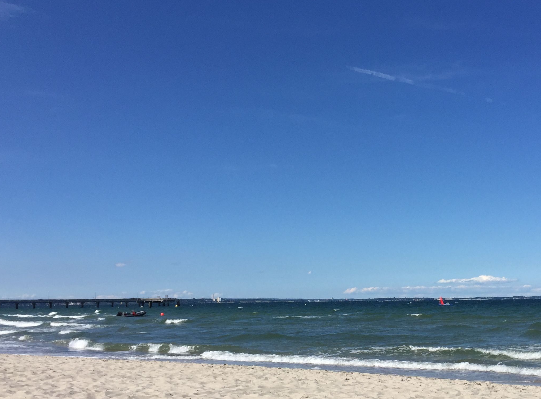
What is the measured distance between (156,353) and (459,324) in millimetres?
24207

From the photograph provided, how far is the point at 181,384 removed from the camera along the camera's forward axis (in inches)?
437

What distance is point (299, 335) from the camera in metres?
28.8

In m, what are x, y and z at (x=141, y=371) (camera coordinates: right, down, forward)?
(-3.62, 4.89, 13.37)

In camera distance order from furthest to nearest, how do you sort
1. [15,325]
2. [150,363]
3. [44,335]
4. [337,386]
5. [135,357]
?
[15,325] → [44,335] → [135,357] → [150,363] → [337,386]

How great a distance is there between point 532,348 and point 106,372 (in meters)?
17.8

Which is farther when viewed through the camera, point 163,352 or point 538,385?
point 163,352

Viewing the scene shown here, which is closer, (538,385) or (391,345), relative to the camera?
(538,385)

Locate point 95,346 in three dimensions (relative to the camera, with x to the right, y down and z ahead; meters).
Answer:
(-8.79, 7.43, 23.95)

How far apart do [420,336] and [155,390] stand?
66.1ft

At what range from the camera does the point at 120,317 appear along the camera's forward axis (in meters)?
58.3

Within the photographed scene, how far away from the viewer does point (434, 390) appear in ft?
35.4

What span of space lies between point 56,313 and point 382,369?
227 ft

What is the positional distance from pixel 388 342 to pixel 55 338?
64.4 feet

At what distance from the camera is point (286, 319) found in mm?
49137

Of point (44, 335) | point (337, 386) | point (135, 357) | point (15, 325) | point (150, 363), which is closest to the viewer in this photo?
point (337, 386)

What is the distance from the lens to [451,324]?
36.0 meters

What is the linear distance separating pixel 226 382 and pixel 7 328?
3528cm

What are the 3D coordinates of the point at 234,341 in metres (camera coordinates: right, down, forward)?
(-1.98, 7.93, 26.23)

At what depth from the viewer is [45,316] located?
6471cm

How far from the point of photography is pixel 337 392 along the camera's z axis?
404 inches

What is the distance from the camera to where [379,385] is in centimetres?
1144

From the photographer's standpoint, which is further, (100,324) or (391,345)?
(100,324)
